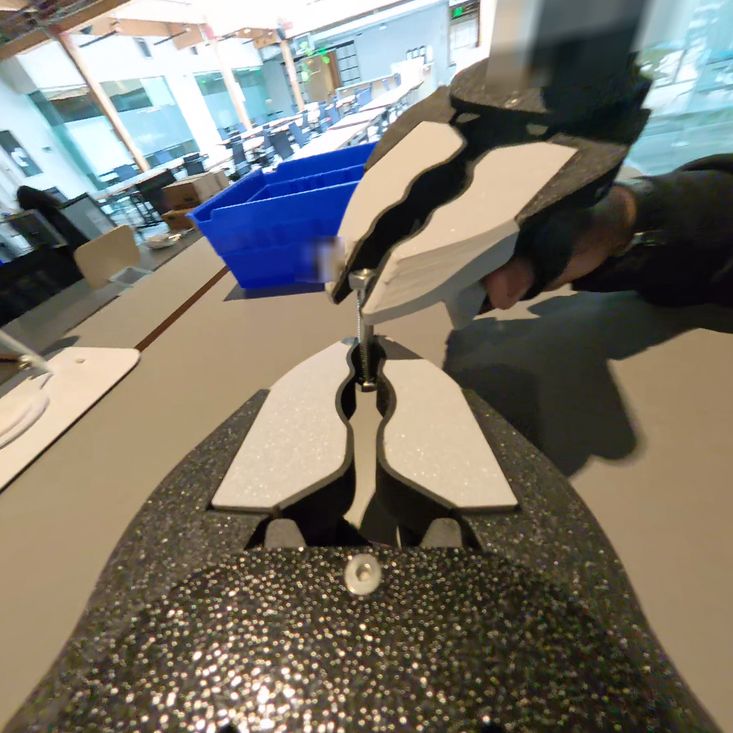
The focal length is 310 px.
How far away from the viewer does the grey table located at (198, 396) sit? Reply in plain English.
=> Roughly 0.3 meters from the viewpoint.
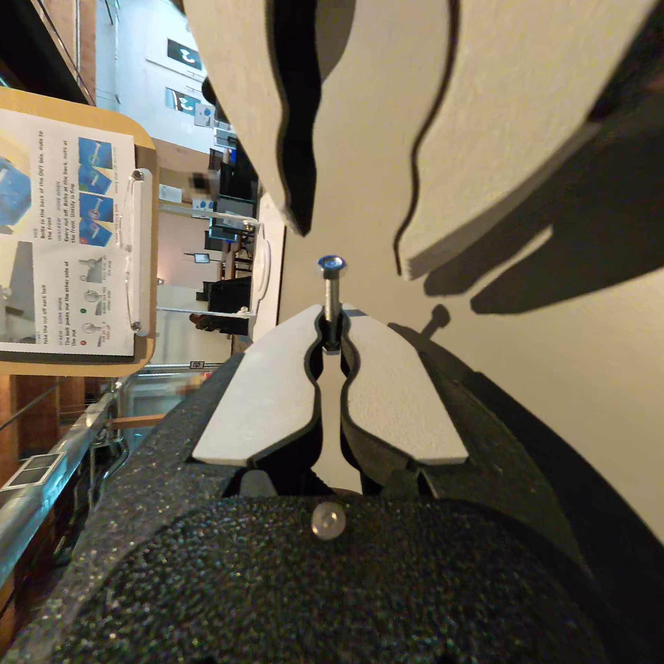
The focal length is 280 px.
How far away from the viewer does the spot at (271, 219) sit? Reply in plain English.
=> Roughly 0.4 meters from the viewpoint.
